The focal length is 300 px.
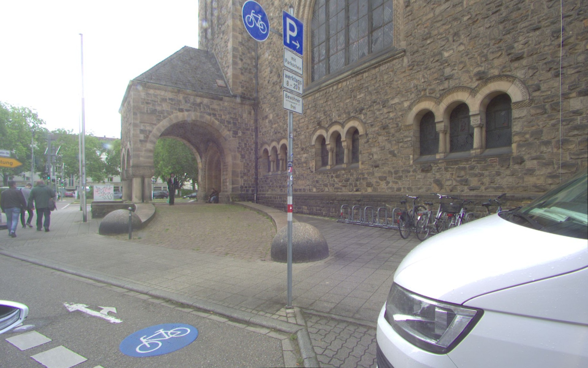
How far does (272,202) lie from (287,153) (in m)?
2.85

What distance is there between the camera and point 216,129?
1809 centimetres

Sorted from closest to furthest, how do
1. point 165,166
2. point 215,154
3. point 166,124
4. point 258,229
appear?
1. point 258,229
2. point 166,124
3. point 215,154
4. point 165,166

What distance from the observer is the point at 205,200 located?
73.9ft

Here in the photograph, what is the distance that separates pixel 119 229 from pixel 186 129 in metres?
12.0

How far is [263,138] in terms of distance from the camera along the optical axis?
18.7 metres

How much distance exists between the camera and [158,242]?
28.0ft

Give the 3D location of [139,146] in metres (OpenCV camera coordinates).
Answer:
(-8.03, -2.15, 15.63)

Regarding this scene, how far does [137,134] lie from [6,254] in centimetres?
913

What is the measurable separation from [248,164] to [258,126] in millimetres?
2448

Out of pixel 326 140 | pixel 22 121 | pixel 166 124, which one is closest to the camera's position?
pixel 326 140

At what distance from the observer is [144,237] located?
30.0 ft

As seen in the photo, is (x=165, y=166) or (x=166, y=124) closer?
(x=166, y=124)

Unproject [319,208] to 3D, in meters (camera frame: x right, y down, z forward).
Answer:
(1.16, 0.87, 14.02)

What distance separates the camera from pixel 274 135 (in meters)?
17.6

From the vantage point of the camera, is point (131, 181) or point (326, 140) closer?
point (326, 140)

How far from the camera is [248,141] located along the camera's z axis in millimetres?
19087

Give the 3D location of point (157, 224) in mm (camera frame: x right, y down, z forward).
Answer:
(-5101, 1243, 11204)

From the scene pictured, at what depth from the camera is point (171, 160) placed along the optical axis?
70307mm

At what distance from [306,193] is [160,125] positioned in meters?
8.68

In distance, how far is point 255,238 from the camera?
8750mm

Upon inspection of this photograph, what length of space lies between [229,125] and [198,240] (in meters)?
11.1

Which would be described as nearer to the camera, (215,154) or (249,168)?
(249,168)
